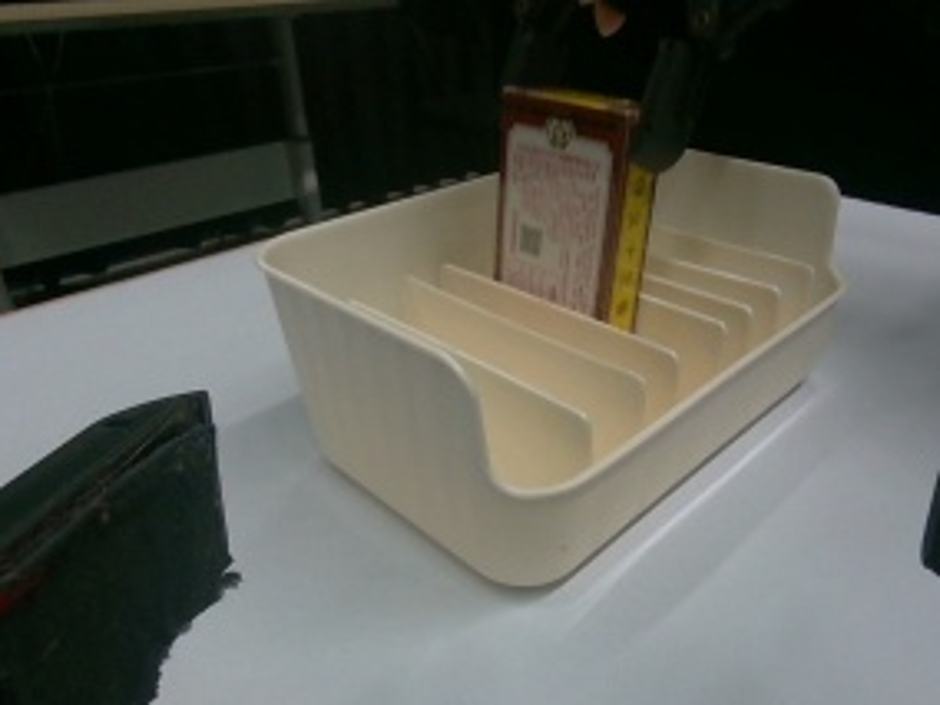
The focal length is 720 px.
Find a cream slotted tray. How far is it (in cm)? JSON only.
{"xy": [517, 422], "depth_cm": 23.8}
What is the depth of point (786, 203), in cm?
33.5
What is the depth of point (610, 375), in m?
0.242
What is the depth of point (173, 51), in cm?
164.7
